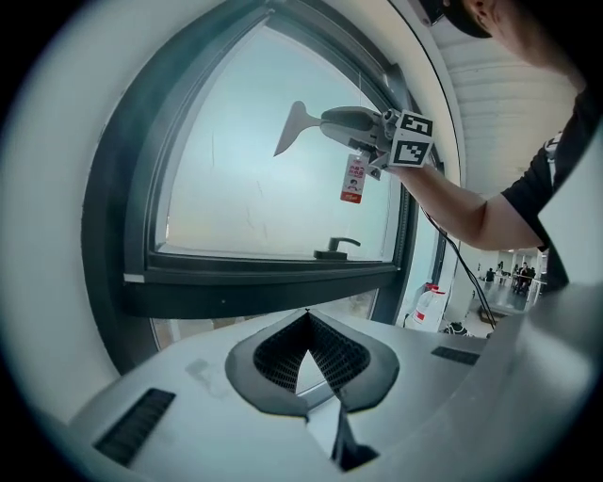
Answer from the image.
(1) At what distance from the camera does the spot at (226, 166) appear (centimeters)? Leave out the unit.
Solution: 24.7
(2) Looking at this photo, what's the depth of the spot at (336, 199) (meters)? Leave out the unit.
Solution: 0.415
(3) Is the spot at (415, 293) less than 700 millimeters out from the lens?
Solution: No.
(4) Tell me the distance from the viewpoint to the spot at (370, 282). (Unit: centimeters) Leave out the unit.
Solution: 47.1
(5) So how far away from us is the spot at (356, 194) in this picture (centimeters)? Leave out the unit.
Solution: 25.2
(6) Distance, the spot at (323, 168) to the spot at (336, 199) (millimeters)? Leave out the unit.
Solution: 100
